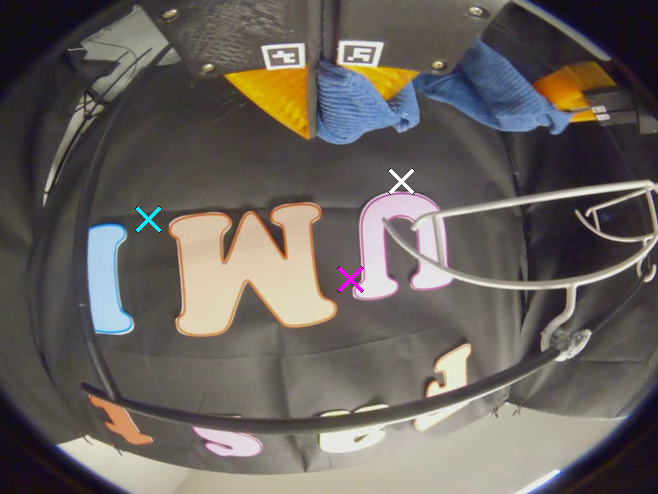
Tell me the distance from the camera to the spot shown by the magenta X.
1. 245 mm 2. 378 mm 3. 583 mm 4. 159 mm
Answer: 3
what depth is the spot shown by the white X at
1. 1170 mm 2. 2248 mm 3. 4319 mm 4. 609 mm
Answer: 4
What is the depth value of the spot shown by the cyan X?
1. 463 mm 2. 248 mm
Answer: 1
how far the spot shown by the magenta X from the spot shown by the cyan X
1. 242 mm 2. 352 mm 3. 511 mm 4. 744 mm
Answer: 3
